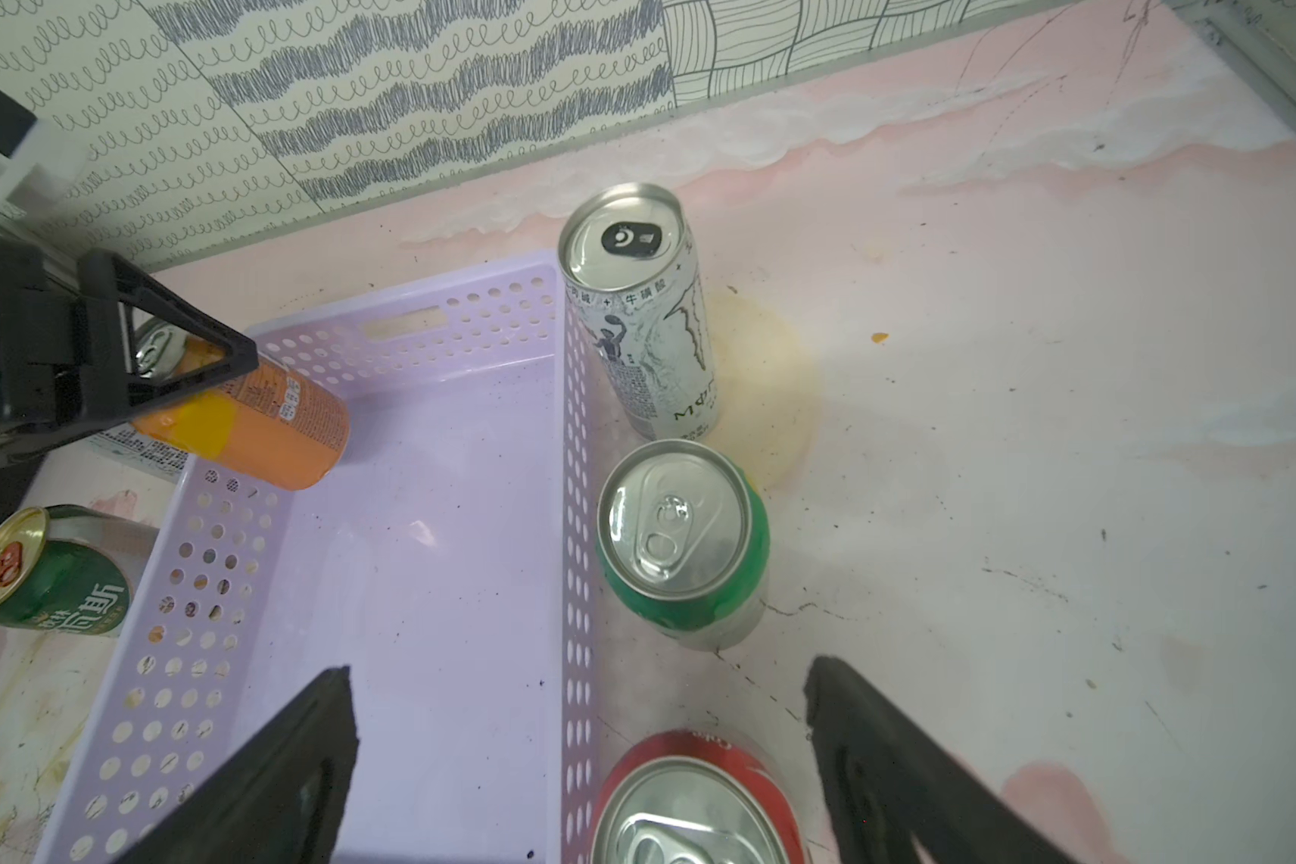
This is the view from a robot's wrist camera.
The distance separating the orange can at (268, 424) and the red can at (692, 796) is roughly 28 cm.
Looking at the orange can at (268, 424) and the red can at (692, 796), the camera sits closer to the red can.
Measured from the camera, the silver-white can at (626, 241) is 21 cm away.
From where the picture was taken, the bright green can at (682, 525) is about 18 cm away.
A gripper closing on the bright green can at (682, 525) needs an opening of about 6 cm.
